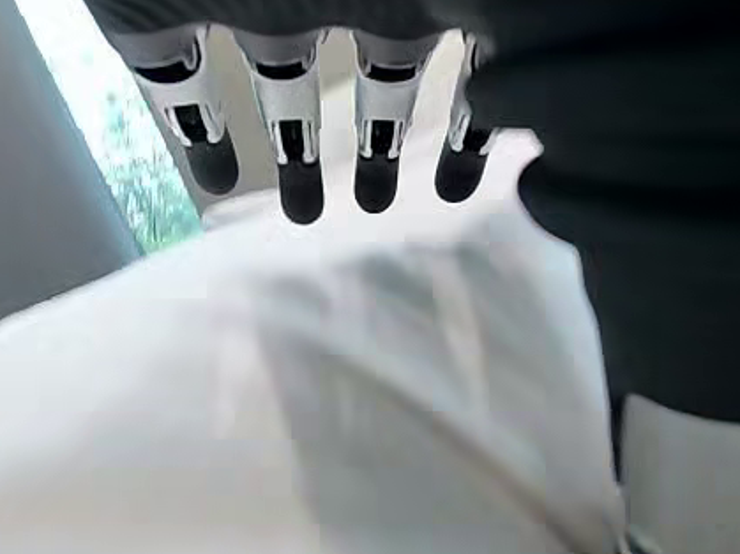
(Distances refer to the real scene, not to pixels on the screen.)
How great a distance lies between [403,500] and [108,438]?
0.076 meters

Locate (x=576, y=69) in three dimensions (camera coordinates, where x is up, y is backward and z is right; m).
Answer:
(0.019, -0.053, 0.019)

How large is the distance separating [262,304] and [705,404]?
11.9cm

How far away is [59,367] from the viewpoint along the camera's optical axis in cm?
15.5

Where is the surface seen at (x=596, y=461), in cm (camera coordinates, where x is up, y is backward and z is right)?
(-3.5, -10.7, 4.2)

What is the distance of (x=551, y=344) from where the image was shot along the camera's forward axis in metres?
0.128

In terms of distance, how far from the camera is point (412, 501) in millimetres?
106

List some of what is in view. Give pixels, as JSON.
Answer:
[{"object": "bright window strip", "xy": [89, 92]}]

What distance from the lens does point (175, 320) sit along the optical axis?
0.540 ft

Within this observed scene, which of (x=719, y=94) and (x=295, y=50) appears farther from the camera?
(x=295, y=50)

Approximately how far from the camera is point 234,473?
4.70 inches

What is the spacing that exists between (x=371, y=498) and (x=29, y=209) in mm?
819

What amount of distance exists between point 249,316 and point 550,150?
4.46 inches

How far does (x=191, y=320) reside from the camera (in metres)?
0.163

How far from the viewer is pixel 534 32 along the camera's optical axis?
54mm

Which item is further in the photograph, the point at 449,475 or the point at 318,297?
the point at 318,297

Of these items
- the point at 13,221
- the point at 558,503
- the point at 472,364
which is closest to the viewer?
the point at 558,503

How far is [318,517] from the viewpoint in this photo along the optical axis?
0.110 meters
